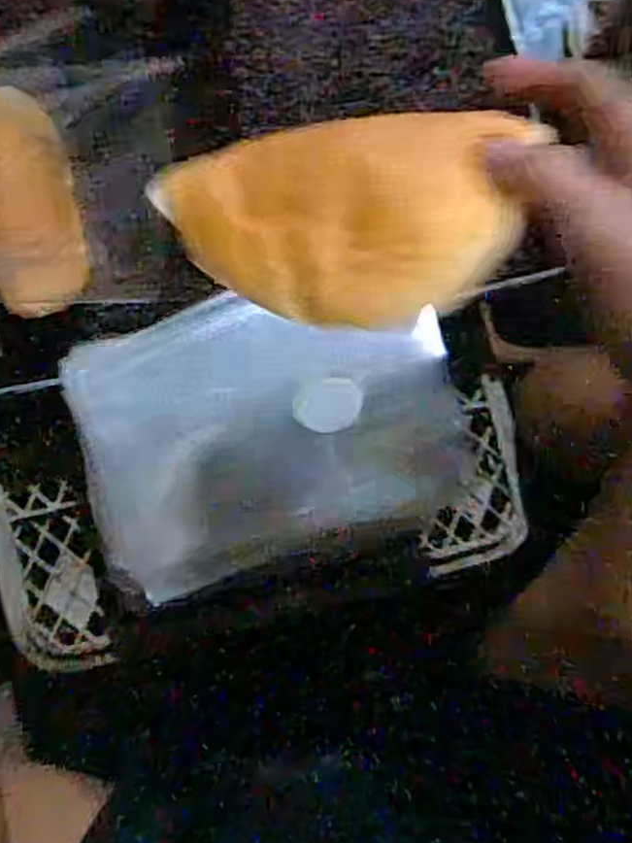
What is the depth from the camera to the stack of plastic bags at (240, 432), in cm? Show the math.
Edges: (86, 481), (448, 372)
Physical size across the line of sight ≈ 24.4 cm
Size in pixels = √((448 − 86)² + (481 − 372)²) = 378 px
Focal length ≈ 770 px
Depth = focal length × physical size ÷ size in pixels = 770 × 24.4 ÷ 378 = 49.7 cm
